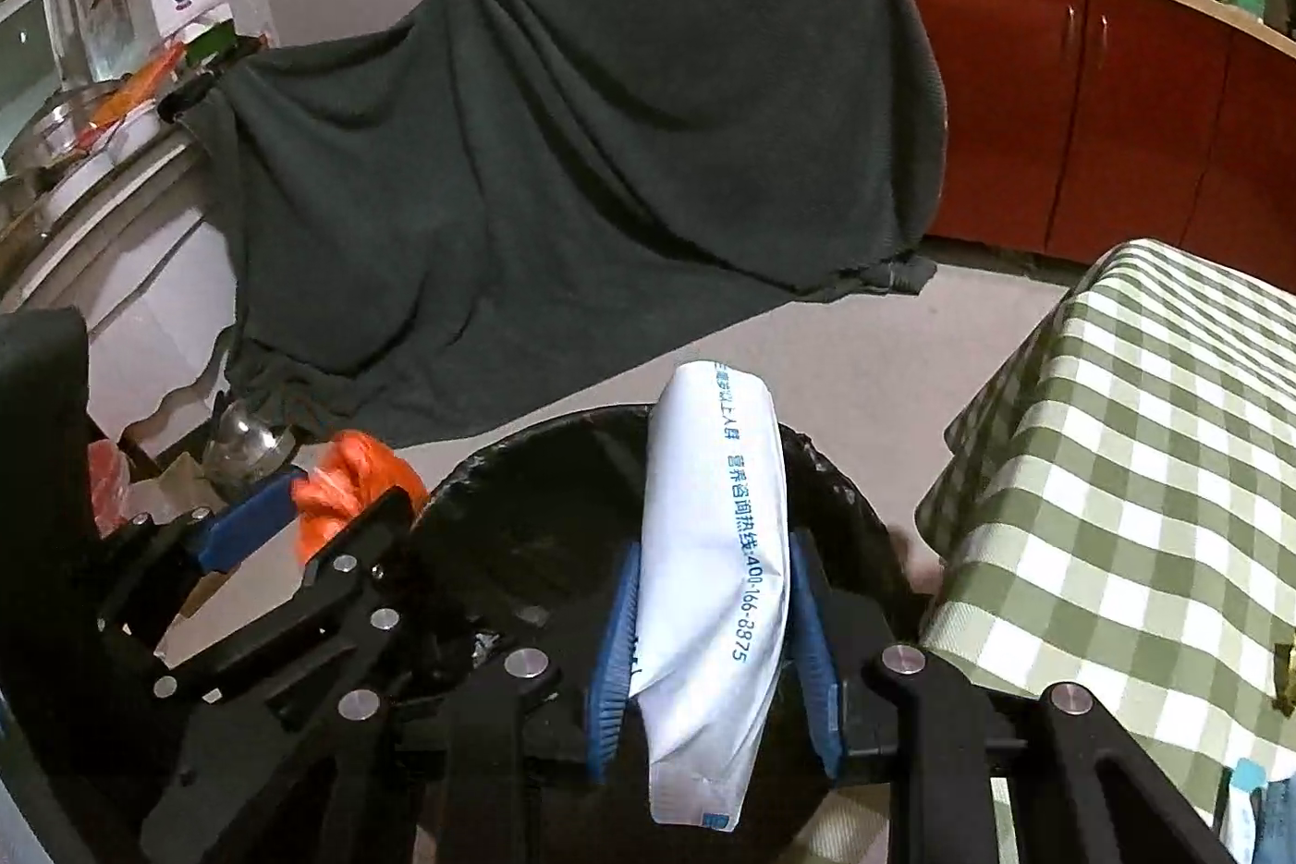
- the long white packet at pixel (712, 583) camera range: 10.3cm
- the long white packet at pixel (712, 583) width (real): 2.8cm
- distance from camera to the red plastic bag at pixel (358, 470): 16.1cm
